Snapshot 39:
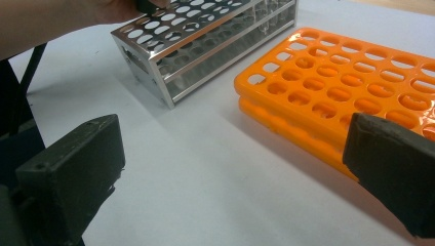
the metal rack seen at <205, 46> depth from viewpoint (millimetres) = 268
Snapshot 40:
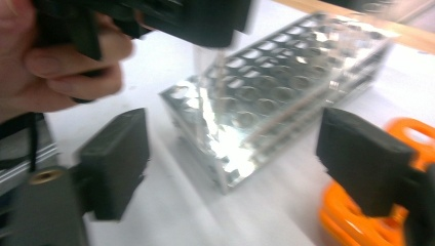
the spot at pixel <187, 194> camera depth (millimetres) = 231
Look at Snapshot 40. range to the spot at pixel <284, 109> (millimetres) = 193
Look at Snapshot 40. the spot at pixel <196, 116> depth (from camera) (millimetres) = 201
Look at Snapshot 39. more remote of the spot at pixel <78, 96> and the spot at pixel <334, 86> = spot at pixel <78, 96>
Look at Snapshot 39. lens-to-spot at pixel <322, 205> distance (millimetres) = 173
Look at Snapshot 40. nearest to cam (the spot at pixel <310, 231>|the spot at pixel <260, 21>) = spot at pixel <310, 231>
